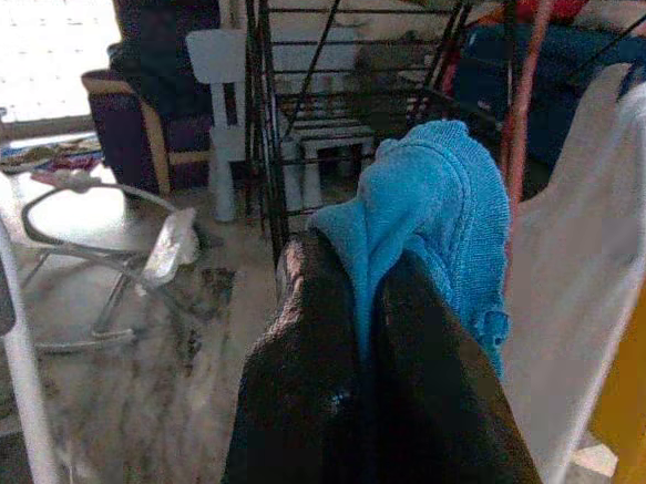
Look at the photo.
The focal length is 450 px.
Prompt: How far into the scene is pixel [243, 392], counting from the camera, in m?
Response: approx. 0.062 m

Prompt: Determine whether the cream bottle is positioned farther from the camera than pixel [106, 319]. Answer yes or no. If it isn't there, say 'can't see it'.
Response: can't see it

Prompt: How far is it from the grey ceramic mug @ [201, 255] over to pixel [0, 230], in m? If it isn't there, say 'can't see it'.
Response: can't see it

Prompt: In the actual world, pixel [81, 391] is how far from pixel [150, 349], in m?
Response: approx. 0.161 m

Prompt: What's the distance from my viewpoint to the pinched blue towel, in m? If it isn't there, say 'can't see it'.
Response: approx. 0.088 m

